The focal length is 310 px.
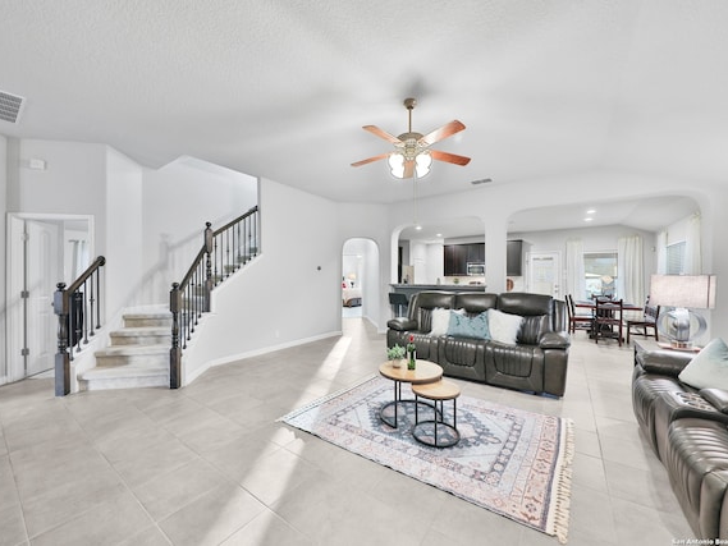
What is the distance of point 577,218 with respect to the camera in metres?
7.18

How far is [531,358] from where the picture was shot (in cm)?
334

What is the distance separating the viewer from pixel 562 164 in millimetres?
4280

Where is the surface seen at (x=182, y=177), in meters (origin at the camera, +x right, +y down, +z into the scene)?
(-3.13, -1.66, 5.44)

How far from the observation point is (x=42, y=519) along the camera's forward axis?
5.64 ft

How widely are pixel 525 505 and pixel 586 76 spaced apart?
2.98m

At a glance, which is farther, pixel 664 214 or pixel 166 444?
pixel 664 214

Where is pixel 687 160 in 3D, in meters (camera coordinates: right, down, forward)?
(3.62, -1.25, 3.34)

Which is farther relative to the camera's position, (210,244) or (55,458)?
(210,244)

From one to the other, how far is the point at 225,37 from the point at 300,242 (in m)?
3.98

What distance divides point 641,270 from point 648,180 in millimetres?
4908

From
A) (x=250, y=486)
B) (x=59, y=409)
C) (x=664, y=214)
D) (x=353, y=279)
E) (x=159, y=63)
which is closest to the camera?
(x=250, y=486)

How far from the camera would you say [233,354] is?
476 centimetres

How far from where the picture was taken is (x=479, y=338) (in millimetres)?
3897

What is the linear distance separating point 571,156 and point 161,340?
5.99 m

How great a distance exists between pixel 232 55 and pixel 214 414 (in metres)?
3.01

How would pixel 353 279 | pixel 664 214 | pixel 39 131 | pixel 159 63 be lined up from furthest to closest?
pixel 353 279 → pixel 664 214 → pixel 39 131 → pixel 159 63

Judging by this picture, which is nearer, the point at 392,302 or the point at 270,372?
the point at 270,372

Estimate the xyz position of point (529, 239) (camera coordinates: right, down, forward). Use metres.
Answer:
(5.01, -1.00, 9.19)

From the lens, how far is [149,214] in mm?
5061

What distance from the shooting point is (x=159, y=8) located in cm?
187

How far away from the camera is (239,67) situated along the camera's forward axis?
7.81 ft

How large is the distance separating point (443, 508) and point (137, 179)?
5.66 meters
